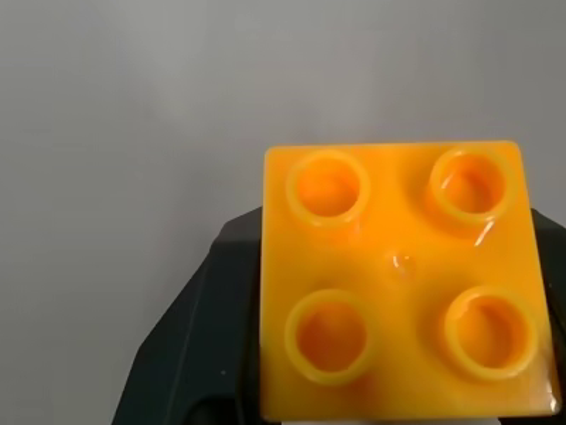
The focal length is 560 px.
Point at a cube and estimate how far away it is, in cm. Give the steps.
Position in the image: (399, 281)
Endpoints: (262, 283), (542, 279)
Apparent size = √((542 - 262)² + (283 - 279)²) = 280 px
True size ≈ 3.4 cm
Distance = focal length × true size / apparent size = 560 × 3.4 / 280 = 6.8 cm
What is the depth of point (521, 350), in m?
0.062
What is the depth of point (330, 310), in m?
0.065
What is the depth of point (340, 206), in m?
0.074
